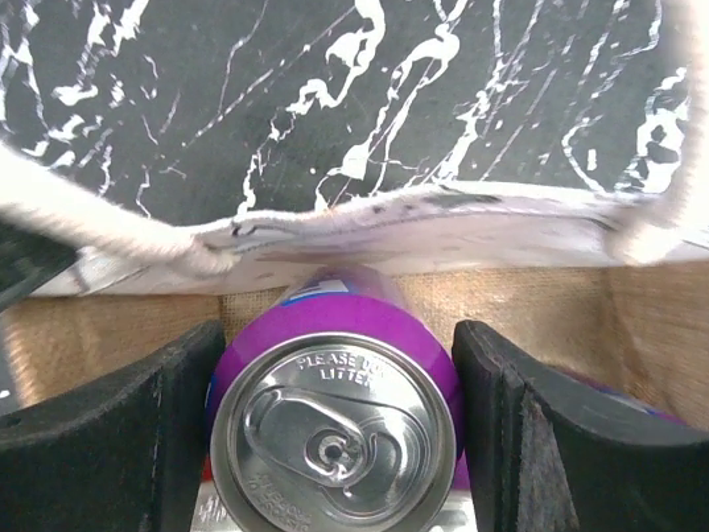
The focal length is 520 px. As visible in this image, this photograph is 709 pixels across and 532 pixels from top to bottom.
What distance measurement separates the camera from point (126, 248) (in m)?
0.114

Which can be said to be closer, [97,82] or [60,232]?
[60,232]

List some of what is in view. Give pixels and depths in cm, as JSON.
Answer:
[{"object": "beverage", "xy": [332, 441], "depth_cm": 11.0}]

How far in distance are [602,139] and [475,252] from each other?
108 millimetres

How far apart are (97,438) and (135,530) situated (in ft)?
0.073

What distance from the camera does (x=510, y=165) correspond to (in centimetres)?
27.0

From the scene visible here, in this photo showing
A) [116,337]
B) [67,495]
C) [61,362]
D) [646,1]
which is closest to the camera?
[67,495]

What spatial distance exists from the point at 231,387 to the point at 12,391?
234 millimetres

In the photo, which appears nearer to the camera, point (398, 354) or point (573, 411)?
point (573, 411)

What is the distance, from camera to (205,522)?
15.6 centimetres

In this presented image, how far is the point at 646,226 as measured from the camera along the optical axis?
11.8cm

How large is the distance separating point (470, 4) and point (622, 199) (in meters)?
0.198

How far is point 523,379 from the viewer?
0.314 feet

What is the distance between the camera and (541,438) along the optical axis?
0.255 ft

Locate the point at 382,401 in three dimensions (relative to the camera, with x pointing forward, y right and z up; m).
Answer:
(0.110, 0.006, -0.029)

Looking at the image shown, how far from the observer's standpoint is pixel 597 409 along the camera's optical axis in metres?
0.080

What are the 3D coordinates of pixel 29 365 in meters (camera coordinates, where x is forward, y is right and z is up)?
(0.123, -0.076, -0.023)

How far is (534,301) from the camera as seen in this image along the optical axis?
265 mm
